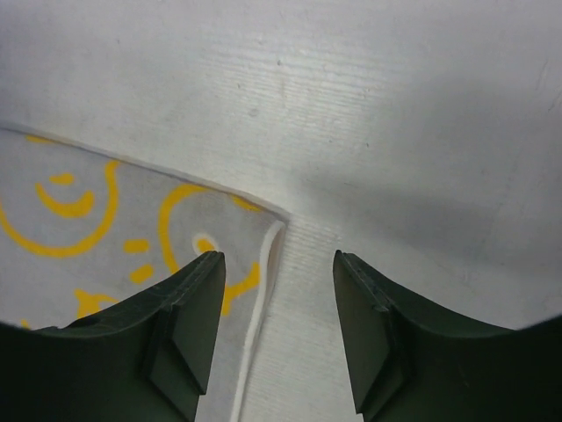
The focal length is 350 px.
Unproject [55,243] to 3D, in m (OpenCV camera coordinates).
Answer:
(-0.178, 0.027, 0.273)

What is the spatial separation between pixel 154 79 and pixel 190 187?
0.070 m

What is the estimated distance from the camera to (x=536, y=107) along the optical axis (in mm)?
159

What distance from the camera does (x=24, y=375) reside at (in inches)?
1.50

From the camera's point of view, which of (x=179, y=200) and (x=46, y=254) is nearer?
(x=179, y=200)

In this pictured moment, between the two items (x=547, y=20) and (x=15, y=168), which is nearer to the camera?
(x=547, y=20)

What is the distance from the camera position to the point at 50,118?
24.4 cm

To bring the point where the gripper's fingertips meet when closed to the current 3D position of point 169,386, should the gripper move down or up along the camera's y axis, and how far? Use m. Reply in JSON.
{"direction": "down", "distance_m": 0.020}

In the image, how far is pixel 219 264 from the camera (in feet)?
0.454

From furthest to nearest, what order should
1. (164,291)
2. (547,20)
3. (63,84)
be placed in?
(63,84) → (547,20) → (164,291)

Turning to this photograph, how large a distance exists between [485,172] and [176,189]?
7.09 inches

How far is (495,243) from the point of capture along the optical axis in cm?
17.9

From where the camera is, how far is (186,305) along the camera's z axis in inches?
3.53

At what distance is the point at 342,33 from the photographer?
0.576 feet

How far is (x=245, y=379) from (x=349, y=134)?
187mm

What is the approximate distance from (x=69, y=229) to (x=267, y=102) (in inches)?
7.30

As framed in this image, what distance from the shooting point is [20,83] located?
0.244m

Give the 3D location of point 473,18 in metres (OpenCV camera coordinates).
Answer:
(0.090, -0.088, 0.158)

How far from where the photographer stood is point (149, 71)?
0.696ft

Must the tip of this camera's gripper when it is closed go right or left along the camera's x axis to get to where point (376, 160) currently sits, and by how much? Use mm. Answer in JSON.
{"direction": "right", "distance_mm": 55}

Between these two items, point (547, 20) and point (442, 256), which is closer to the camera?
point (547, 20)

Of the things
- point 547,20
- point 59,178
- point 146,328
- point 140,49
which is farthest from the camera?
point 59,178

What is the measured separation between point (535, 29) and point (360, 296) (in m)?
0.149

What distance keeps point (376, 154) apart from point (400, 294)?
0.110m

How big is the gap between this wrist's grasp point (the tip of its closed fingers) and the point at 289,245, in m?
0.065

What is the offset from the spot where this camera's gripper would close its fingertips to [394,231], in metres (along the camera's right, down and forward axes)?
(0.067, -0.007, 0.043)

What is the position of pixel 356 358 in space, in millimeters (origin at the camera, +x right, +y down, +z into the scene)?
(24, 45, 104)
